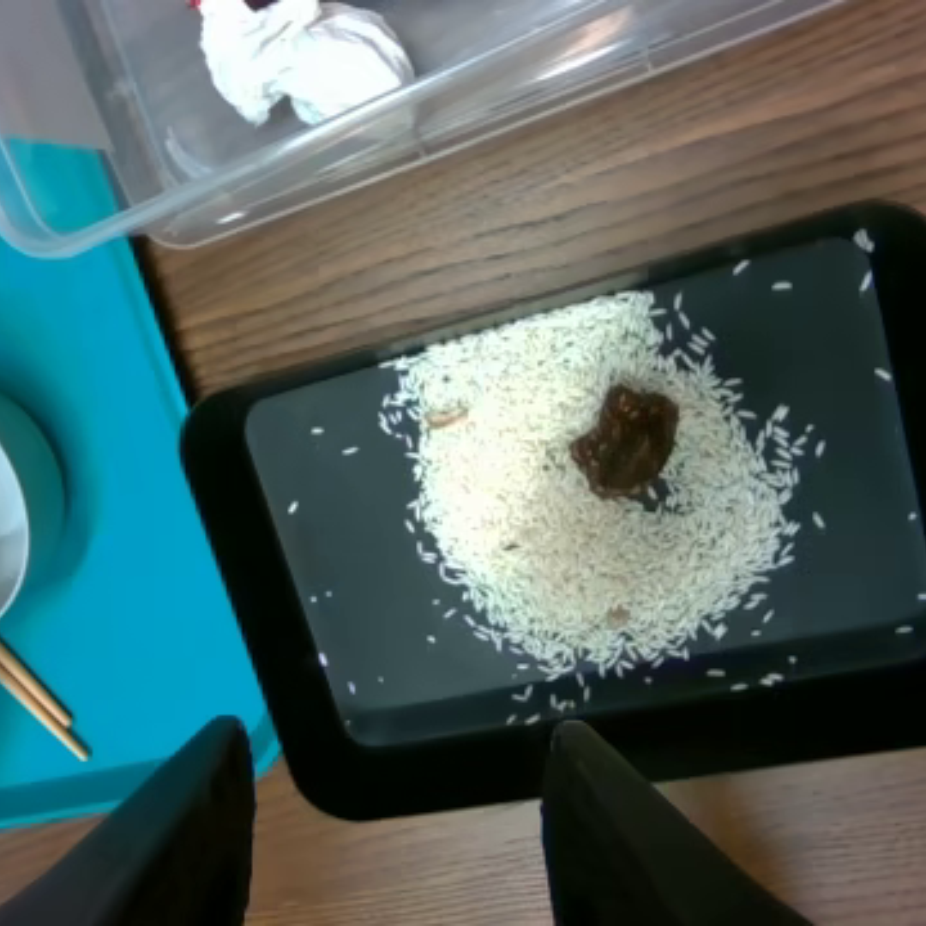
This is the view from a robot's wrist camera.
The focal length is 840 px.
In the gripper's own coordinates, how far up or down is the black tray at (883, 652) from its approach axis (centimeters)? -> down 12.9cm
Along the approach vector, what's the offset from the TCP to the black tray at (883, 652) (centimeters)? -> approx. 19.0cm
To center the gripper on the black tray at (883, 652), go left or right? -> right
